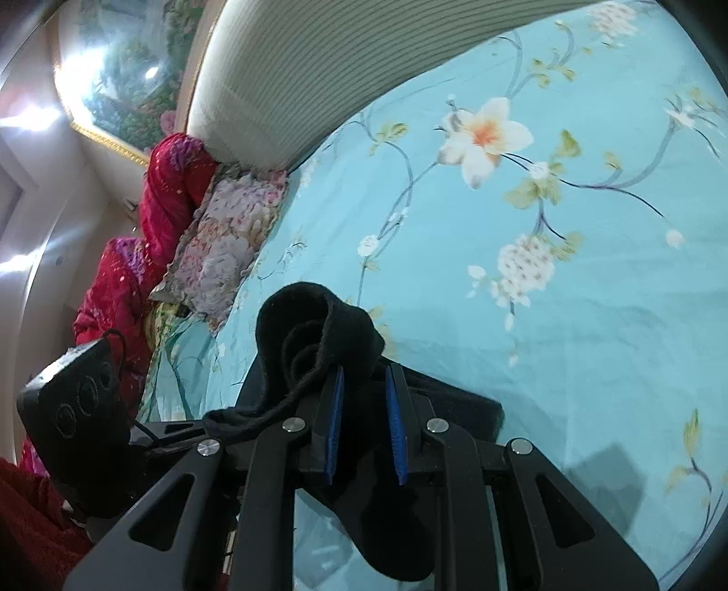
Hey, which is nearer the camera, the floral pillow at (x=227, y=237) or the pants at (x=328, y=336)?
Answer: the pants
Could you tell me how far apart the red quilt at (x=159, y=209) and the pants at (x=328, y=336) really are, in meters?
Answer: roughly 0.725 meters
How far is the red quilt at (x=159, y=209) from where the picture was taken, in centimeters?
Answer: roughly 56.9 centimeters
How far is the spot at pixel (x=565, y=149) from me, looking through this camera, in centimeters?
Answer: roughly 14.2 centimeters
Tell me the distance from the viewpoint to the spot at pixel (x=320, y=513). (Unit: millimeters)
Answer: roughly 198 millimeters
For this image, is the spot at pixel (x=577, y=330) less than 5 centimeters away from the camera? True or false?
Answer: false
